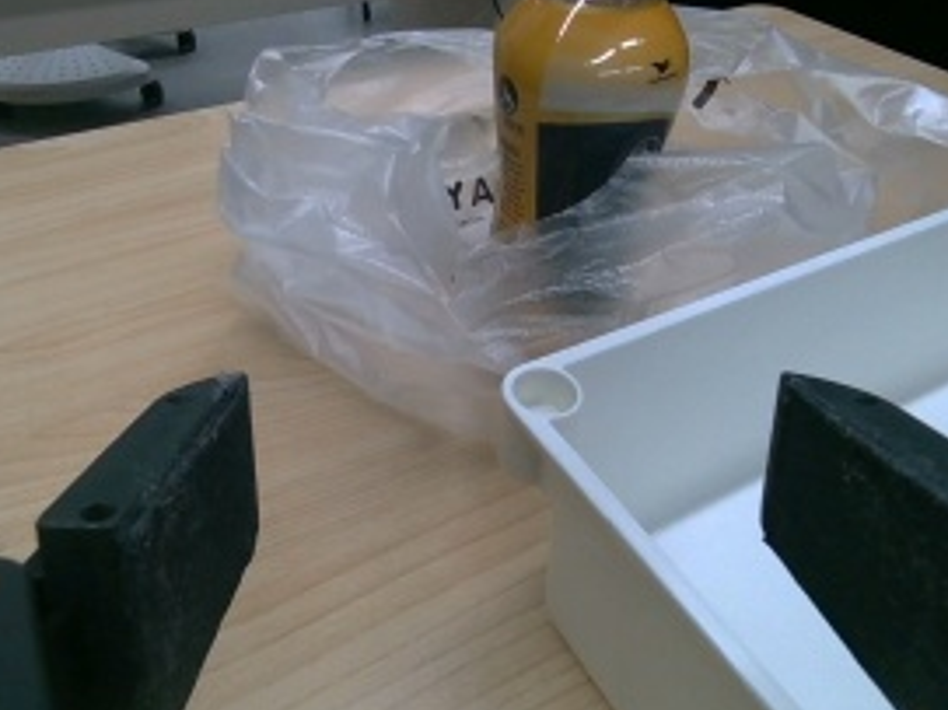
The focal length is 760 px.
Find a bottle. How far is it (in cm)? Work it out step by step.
Location: (592, 36)
Edge pixels: (498, 96), (680, 96)
Size in pixels = 680 − 498 = 182 px
True size ≈ 5.2 cm
Depth = focal length × true size ÷ size in pixels = 760 × 5.2 ÷ 182 = 21.7 cm
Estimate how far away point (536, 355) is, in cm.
19.4
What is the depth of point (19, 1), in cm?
120.0
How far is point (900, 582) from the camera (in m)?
0.077
